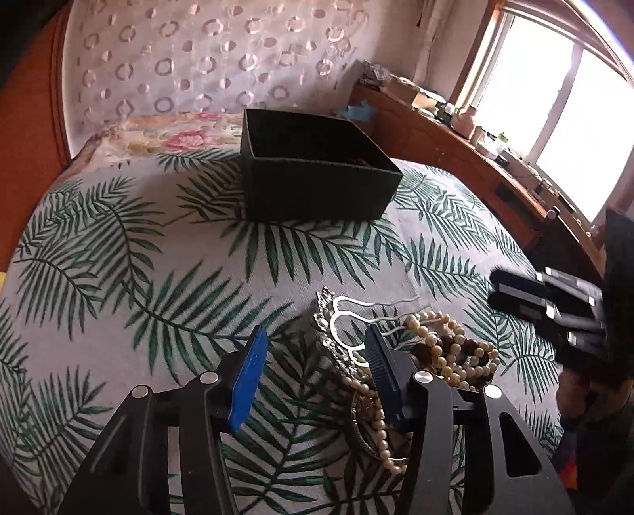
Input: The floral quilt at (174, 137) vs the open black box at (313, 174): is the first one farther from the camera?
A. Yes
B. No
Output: A. Yes
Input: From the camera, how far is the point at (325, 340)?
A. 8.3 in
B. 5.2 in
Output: B. 5.2 in
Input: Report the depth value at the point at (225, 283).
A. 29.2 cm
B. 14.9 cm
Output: B. 14.9 cm
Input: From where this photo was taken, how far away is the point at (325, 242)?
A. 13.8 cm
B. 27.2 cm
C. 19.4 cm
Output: C. 19.4 cm
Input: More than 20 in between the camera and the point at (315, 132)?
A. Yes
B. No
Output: B. No
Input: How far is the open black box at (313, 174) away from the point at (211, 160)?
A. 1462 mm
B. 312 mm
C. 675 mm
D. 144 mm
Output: D. 144 mm
